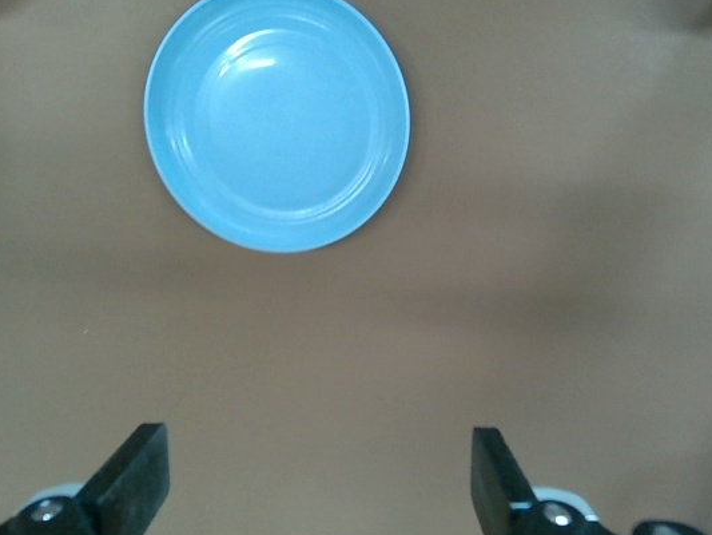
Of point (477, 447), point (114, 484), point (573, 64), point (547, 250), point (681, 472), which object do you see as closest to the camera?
point (114, 484)

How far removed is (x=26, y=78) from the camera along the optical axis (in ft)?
1.31

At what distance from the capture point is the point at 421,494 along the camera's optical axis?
0.53m

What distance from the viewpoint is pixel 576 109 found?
0.40m

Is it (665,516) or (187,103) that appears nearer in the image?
(187,103)

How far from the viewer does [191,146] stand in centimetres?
40.7

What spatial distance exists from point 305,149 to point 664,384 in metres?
0.39

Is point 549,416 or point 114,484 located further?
point 549,416

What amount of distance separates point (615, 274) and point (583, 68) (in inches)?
6.91

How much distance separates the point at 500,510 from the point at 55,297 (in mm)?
456

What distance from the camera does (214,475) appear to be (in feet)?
1.71

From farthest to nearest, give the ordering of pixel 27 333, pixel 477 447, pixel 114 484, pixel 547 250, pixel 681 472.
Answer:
1. pixel 681 472
2. pixel 27 333
3. pixel 547 250
4. pixel 477 447
5. pixel 114 484

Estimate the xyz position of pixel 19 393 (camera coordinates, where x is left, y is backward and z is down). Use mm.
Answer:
(321, -495, 120)

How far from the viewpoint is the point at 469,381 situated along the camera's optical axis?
0.48m

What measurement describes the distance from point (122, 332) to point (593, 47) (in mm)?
462

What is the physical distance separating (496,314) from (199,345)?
269 millimetres

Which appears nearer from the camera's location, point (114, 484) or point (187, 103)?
point (114, 484)

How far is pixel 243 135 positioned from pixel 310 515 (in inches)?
15.13

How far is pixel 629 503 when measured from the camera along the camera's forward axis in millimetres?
526

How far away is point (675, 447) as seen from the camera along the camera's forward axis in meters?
0.50

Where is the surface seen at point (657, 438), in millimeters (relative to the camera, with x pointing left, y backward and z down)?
(-292, -500, 165)

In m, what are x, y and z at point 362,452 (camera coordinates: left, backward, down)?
(-0.007, -0.510, 0.181)

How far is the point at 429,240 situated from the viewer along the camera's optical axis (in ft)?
1.44
